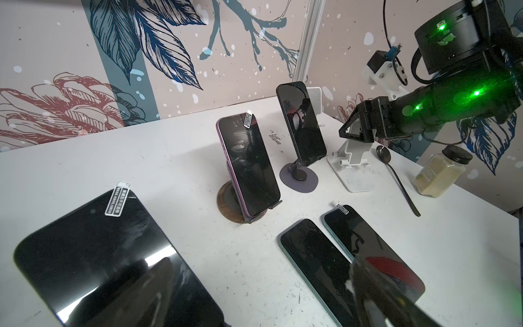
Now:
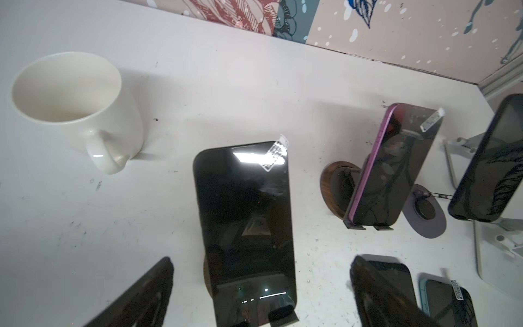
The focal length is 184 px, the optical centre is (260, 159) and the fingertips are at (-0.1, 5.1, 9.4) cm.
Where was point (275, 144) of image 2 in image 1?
[115, 190]
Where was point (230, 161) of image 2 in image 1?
[66, 230]
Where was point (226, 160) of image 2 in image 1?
[60, 231]
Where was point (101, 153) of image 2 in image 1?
out of view
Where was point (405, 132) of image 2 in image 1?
[236, 133]
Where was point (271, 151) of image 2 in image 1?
[114, 198]
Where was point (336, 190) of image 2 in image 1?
[234, 204]
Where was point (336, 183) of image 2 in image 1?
[231, 199]
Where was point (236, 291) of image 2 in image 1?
out of view
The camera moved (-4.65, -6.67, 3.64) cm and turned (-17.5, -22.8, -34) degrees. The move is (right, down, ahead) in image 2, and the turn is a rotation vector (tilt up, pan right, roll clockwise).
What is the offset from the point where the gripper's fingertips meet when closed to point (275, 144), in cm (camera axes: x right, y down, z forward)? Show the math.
In image 1: (115, 190)
Lens distortion: small
Without the rotation = (115, 190) rotated by (17.5, 22.8, 34) degrees = (223, 80)
Shift in y = 80 - 144 = -64 px
Pixels from centre = 80 - 159 = -79 px
Depth = (focal length × move down - pixels from centre × move ahead) / shift = (184 × (-6.67) - (-79) × 3.64) / (-64) = (-1227.28 - (-287.56)) / (-64) = -939.72 / (-64) = 14.7 cm
Right of the camera = (x - centre x) × depth / focal length = (275 - 260) × 14.7 / 184 = 1.2 cm
Down from the camera = (y - centre y) × depth / focal length = (144 - 159) × 14.7 / 184 = -1.2 cm
Offset = (right, down, depth) - fingertips = (1.2, -1.2, 14.7) - (-0.1, 5.1, 9.4) = (1.3, -6.3, 5.3) cm
Would the fingertips close on that exact spot? no
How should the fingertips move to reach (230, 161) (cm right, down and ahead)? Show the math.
In image 1: (66, 230)
Lens distortion: small
Without the rotation = (66, 230) rotated by (17.5, 22.8, 34) degrees = (185, 91)
Shift in y = 91 - 161 = -70 px
Pixels from centre = 91 - 159 = -68 px
Depth = (focal length × move down - pixels from centre × move ahead) / shift = (184 × (-6.67) - (-68) × 3.64) / (-70) = (-1227.28 - (-247.52)) / (-70) = -979.76 / (-70) = 14.0 cm
Right of the camera = (x - centre x) × depth / focal length = (230 - 260) × 14.0 / 184 = -2.3 cm
Down from the camera = (y - centre y) × depth / focal length = (161 - 159) × 14.0 / 184 = 0.2 cm
Offset = (right, down, depth) - fingertips = (-2.3, 0.2, 14.0) - (-0.1, 5.1, 9.4) = (-2.2, -4.9, 4.6) cm
Would the fingertips close on that exact spot? no
